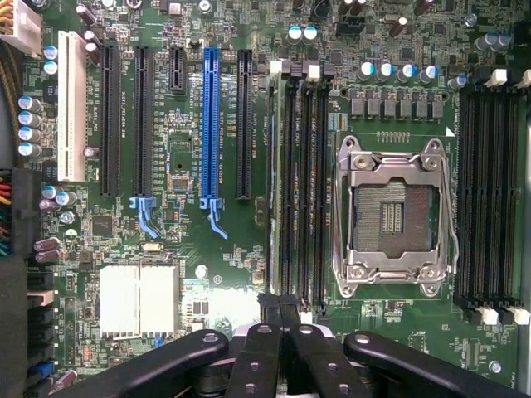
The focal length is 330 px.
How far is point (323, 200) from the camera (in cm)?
20.8
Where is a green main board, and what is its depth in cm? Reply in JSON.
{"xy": [430, 325], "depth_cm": 21.6}
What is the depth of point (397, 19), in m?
0.207
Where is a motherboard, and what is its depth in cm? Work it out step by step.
Pixel: (233, 152)
Edge pixels: (42, 193), (523, 193)
Apparent size = 523 - 42 = 481 px
Real size: about 30.7 cm
Depth = focal length * real size / apparent size = 330 * 30.7 / 481 = 21.1 cm
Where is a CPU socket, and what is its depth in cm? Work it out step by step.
Pixel: (393, 234)
Edge pixels: (395, 152), (395, 283)
Apparent size = 283 - 152 = 131 px
Real size: about 8.4 cm
Depth = focal length * real size / apparent size = 330 * 8.4 / 131 = 21.2 cm
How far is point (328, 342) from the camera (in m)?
0.101
